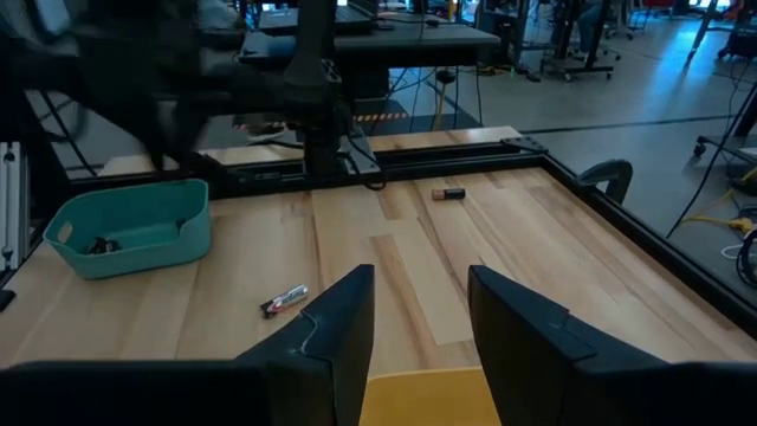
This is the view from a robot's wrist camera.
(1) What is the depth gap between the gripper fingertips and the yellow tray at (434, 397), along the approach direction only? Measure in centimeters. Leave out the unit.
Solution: 11.3
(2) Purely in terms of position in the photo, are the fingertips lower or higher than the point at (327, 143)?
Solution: lower
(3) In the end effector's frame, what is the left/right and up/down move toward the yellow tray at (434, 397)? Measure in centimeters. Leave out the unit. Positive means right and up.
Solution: [2.6, -16.0]
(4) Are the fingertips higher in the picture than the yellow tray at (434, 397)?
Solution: yes
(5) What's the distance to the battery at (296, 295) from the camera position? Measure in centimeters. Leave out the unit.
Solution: 39.1
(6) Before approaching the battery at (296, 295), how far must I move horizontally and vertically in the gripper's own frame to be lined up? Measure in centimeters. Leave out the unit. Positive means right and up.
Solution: [-9.9, -15.7]
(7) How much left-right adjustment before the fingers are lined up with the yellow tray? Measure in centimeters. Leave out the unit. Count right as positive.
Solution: 2.6
